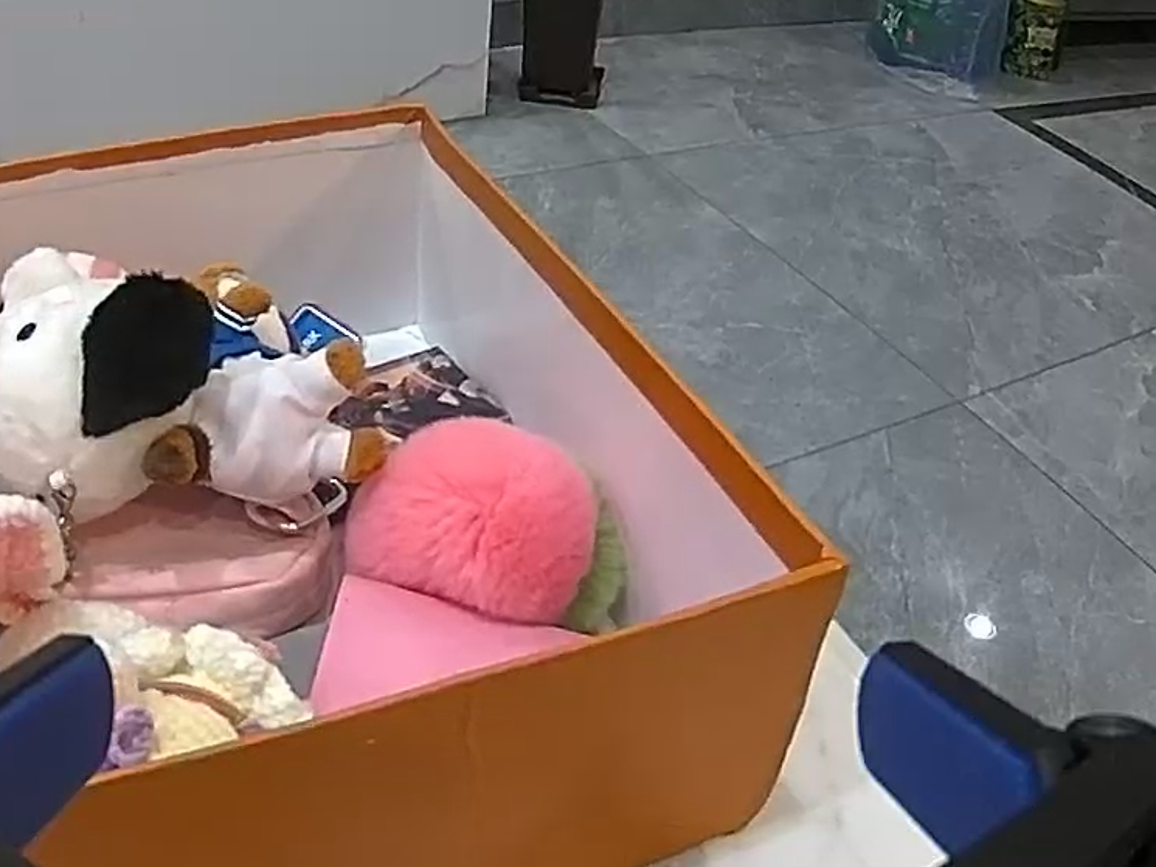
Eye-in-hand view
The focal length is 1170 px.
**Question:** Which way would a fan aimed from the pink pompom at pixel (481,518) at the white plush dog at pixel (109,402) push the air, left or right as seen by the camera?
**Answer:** left

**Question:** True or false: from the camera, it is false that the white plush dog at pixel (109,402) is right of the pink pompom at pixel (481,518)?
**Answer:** true

